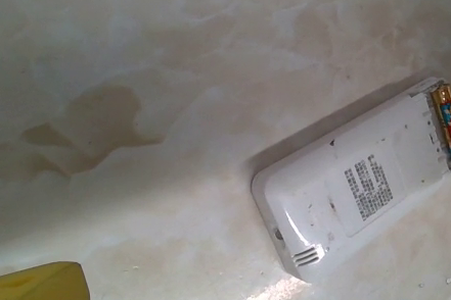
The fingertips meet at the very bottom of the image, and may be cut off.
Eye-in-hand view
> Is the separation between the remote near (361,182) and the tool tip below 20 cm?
Yes.
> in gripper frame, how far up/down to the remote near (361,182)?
2.6 cm down.
